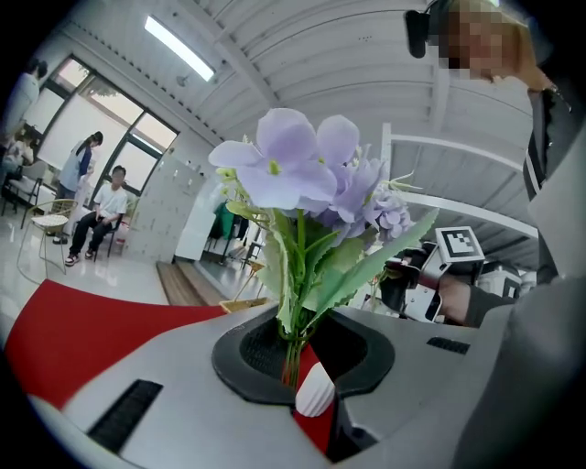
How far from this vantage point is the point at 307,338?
0.282 feet

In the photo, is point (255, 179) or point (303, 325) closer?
point (255, 179)

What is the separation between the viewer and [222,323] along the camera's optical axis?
0.067 meters

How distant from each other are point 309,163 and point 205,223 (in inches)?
115.54

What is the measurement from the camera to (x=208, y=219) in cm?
242.2

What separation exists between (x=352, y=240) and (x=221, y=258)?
347.7 centimetres

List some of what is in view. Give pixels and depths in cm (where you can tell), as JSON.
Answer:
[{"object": "vase", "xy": [316, 395]}, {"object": "stems", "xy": [292, 343], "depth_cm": 8.4}]

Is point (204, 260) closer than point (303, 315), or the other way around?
point (303, 315)

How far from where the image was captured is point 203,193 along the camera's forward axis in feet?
7.998

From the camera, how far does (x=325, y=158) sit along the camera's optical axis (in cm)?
7.3

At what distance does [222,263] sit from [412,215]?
11.284 feet

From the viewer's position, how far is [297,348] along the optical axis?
0.279ft

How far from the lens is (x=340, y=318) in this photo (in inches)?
2.99

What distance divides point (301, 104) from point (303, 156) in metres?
2.191

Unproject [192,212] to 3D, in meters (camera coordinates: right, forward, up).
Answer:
(-1.918, 2.169, 0.400)

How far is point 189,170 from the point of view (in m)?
1.966

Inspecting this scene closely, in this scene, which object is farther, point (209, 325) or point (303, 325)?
point (303, 325)

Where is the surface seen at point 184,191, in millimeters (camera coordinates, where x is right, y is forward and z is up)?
(-1985, 1982, 738)
